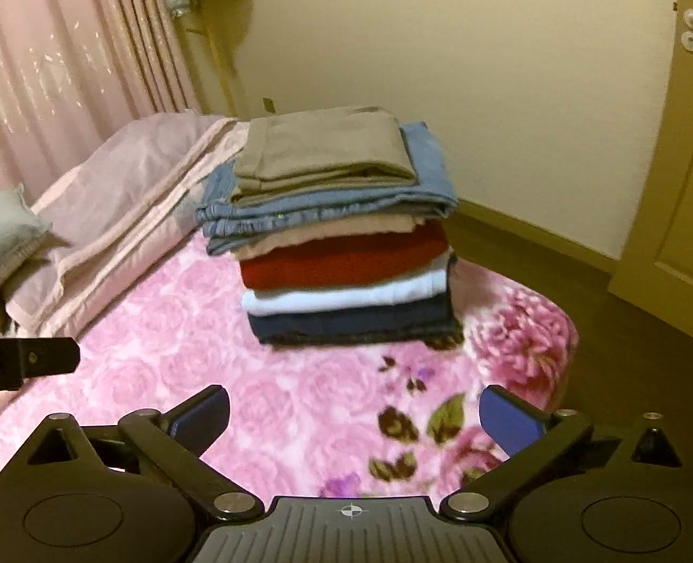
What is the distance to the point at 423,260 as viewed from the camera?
19.81 inches

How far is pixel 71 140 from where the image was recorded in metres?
1.464

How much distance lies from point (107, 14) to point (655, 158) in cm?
221.4

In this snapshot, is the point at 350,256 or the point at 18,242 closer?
the point at 350,256

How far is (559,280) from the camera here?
1.338 m

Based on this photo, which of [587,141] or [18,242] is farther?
[587,141]

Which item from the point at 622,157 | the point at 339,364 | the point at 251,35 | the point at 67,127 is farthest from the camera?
the point at 251,35

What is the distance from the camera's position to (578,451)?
0.235 ft

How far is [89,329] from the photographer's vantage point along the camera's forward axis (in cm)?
71.0

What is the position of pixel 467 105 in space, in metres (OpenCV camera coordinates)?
(0.447, -0.657, 1.332)

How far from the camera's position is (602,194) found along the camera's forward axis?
3.796 ft

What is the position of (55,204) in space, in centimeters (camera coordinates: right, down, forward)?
(-75.8, -20.7, 82.3)

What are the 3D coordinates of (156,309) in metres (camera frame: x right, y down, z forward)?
(-0.375, 0.053, 0.725)

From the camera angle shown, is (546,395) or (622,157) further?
(622,157)

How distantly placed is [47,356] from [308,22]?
72.69 inches

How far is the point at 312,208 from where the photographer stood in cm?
44.6

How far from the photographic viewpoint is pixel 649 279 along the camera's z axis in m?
1.075

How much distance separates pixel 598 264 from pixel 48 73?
2450mm

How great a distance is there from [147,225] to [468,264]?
655 mm

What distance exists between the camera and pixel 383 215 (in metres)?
0.460

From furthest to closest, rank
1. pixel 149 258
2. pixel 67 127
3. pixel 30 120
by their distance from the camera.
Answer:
pixel 67 127 → pixel 30 120 → pixel 149 258

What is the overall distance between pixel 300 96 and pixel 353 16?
578 millimetres

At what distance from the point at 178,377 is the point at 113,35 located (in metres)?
1.724
